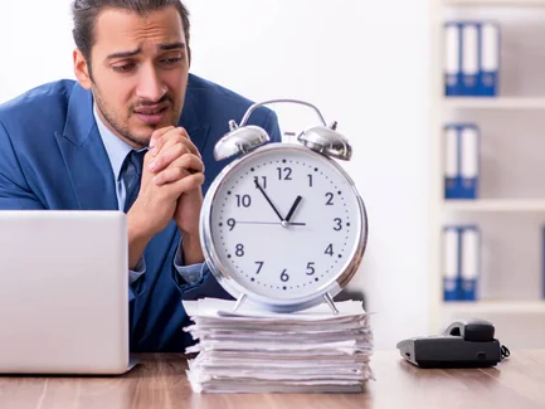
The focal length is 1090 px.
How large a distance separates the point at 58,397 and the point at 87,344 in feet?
0.42

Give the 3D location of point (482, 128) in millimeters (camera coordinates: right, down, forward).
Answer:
(919, -330, 4735)

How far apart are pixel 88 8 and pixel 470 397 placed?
122 cm

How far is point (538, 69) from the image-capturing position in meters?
4.76

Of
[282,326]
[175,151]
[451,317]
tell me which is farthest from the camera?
[451,317]

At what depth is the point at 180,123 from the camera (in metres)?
2.37

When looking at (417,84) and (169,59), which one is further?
(417,84)

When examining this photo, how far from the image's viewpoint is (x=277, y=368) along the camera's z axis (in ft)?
4.84

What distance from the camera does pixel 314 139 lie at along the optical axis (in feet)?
5.05

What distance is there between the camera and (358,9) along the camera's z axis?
15.6ft

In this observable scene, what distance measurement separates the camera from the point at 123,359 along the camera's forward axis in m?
1.55

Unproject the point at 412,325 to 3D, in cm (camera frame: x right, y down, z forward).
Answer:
(62, 53, 479)

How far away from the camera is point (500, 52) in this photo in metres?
4.71

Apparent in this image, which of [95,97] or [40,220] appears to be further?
[95,97]

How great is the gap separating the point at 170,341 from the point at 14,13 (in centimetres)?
284

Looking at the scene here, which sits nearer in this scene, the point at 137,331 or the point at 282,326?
the point at 282,326

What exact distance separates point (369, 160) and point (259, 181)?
3.24 m

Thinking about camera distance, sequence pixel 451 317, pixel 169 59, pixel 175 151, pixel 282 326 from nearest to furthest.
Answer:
pixel 282 326 → pixel 175 151 → pixel 169 59 → pixel 451 317

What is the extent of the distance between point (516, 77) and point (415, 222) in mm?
775

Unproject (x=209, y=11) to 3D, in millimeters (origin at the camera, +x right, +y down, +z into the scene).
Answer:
(-273, -835, 4699)

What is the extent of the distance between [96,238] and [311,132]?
338 millimetres

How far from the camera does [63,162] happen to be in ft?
7.29

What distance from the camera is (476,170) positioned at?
14.5 feet
